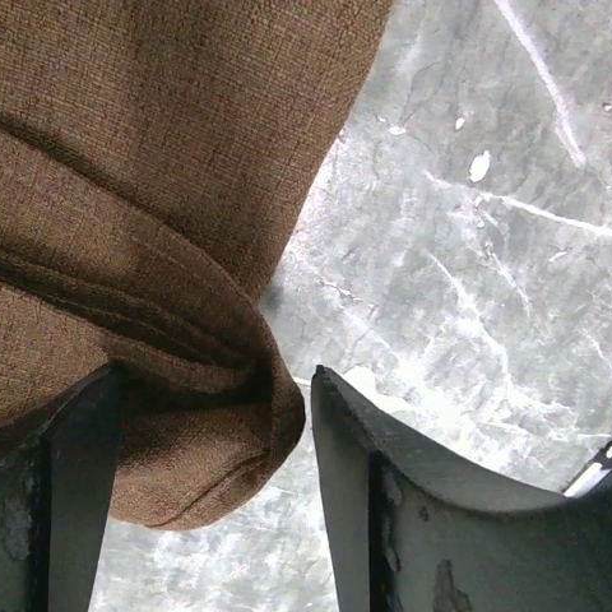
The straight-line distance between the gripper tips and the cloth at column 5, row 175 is 7.1 cm.
